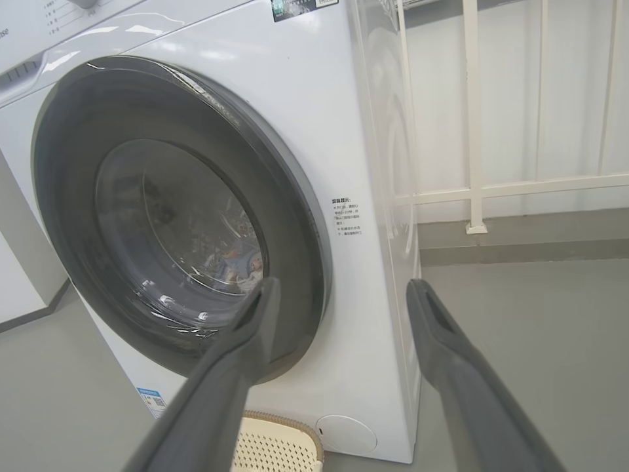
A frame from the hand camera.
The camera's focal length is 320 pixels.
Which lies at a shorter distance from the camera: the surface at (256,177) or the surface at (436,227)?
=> the surface at (256,177)
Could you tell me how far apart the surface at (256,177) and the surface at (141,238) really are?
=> 34 centimeters
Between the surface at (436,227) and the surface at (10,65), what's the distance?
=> 127 centimeters
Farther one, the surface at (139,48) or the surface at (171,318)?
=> the surface at (171,318)
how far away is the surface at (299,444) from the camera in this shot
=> 51 centimeters
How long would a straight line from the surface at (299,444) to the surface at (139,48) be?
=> 60 centimeters
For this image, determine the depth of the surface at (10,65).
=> 46 centimeters
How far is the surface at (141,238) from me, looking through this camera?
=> 58 centimeters
